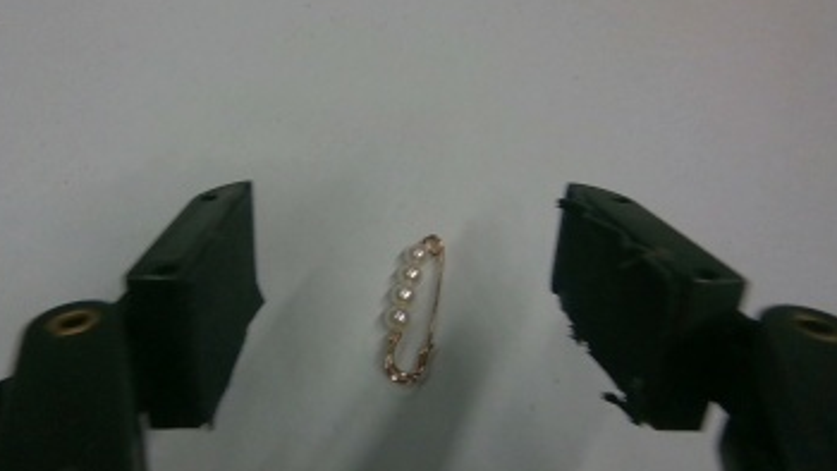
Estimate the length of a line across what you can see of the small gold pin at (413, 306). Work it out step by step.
Physical size ≈ 3.7 cm
Opposite edges: (403, 384), (422, 239)
Apparent size = √((422 - 403)² + (384 - 239)²) = 146 px
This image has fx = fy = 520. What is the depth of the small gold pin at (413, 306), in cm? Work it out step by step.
Depth = focal length · physical size / apparent size = 520 · 3.7 / 146 = 13.2 cm
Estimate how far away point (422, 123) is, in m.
0.16
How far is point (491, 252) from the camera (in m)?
0.14
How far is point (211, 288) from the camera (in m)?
0.08
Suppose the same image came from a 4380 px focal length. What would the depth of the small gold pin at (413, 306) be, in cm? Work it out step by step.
Depth = focal length · physical size / apparent size = 4380 · 3.7 / 146 = 111.0 cm
